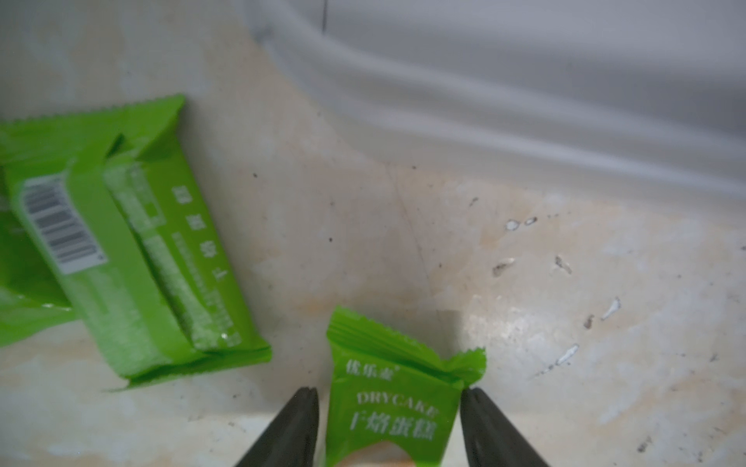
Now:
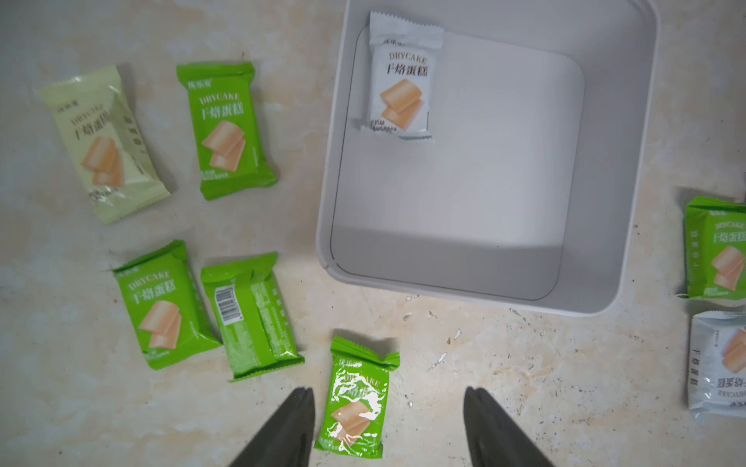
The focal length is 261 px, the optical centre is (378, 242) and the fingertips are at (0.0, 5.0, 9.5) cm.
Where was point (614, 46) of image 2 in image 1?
out of view
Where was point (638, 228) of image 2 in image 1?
out of view
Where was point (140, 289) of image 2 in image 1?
out of view
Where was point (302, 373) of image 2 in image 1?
[274, 371]
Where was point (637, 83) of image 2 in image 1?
out of view
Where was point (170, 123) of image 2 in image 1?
out of view
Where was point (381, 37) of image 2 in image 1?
out of view
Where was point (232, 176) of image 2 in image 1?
out of view
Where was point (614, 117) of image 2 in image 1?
out of view
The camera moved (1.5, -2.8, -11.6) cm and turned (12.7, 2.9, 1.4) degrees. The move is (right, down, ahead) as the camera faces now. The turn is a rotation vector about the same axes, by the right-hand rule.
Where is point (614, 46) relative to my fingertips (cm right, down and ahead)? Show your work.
Same point in image 1: out of view, so can't triangulate
Estimated depth ≈ 18.2 cm
Right of the camera ≈ 16.4 cm
Down from the camera ≈ -12.9 cm
From the fingertips = (right, down, depth) − fingertips = (16.4, -12.9, 18.2) − (0.0, 5.0, 9.5) = (16.4, -17.9, 8.7) cm
Would closing now pinch that exact spot? no
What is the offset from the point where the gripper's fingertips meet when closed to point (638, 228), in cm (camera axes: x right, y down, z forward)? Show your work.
Same point in image 1: out of view, so can't triangulate
Estimated depth ≈ 20.9 cm
Right of the camera = (x − centre x) × depth ÷ focal length = (638 − 378) × 20.9 ÷ 261 = 20.8 cm
Down from the camera = (y − centre y) × depth ÷ focal length = (228 − 242) × 20.9 ÷ 261 = -1.1 cm
From the fingertips = (right, down, depth) − fingertips = (20.8, -1.1, 20.9) − (0.0, 5.0, 9.5) = (20.8, -6.1, 11.4) cm
Would closing now pinch that exact spot? no
